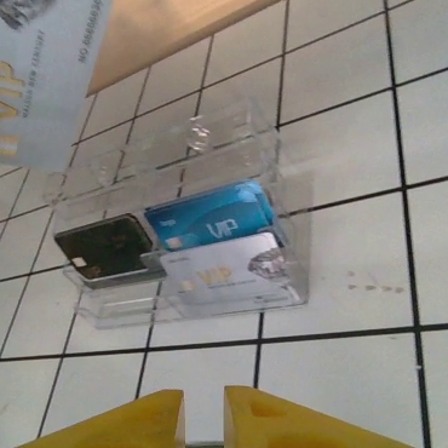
Prompt: Turn the picture a quarter turn clockwise: would the black card seen at <102, 246> be above or below the blue card seen at <211, 218>?
Response: above

Prompt: If you stood behind the lens, would the silver credit card seen at <24, 51> be on your right compared to the blue card seen at <211, 218>?
Response: no

Prompt: Moving at the same steady speed straight from the camera, which could the gripper reach last, the silver credit card seen at <24, 51> or the black card seen at <102, 246>?
Response: the black card

Prompt: Rotate this image 180 degrees: would the blue card seen at <211, 218> then appear higher than the silver credit card seen at <24, 51>?
Response: yes

Prompt: If a level laser beam moves downward across the image from its top, which of the silver credit card seen at <24, 51> or the black card seen at <102, 246> does it cross first?
Response: the silver credit card

